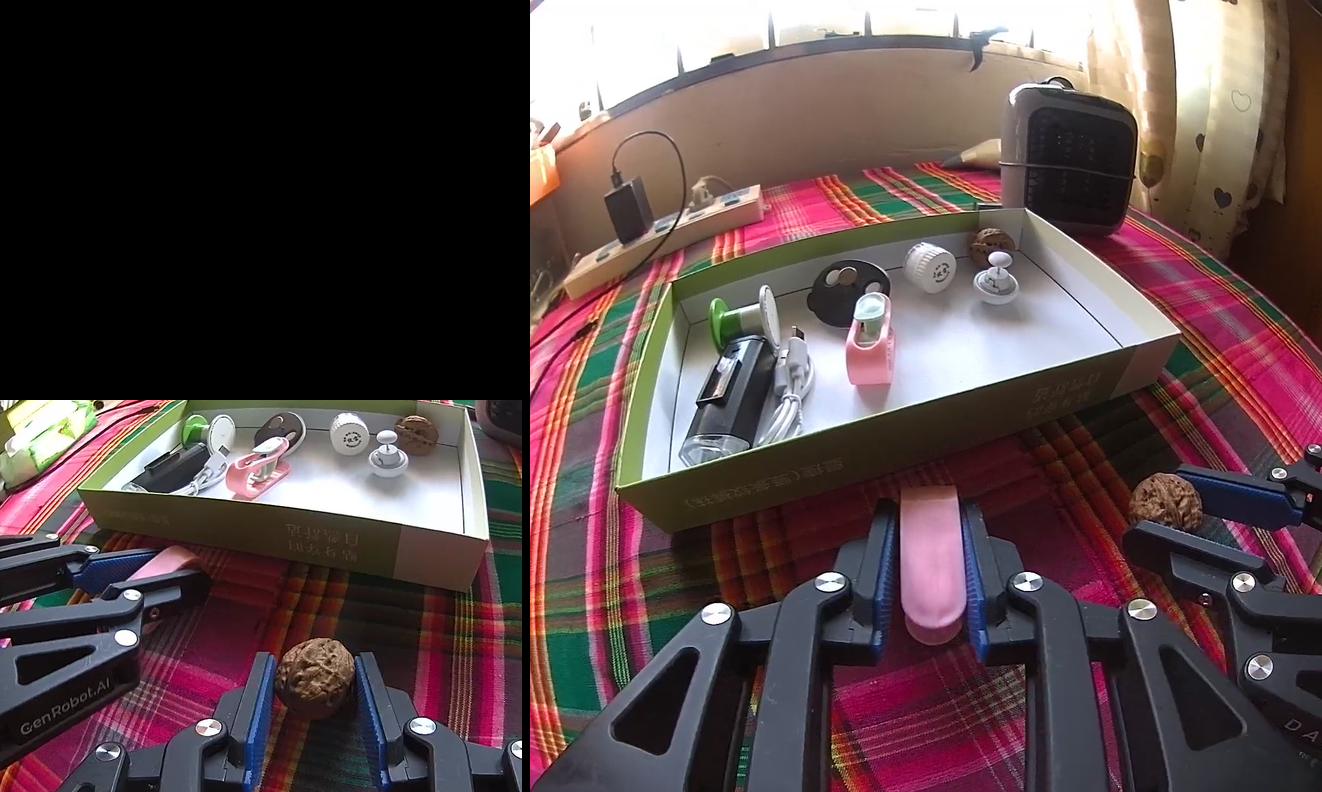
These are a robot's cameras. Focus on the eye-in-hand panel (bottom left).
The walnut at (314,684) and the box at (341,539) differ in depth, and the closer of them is the walnut.
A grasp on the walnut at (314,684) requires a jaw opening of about 29mm.
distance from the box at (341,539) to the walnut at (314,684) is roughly 66mm
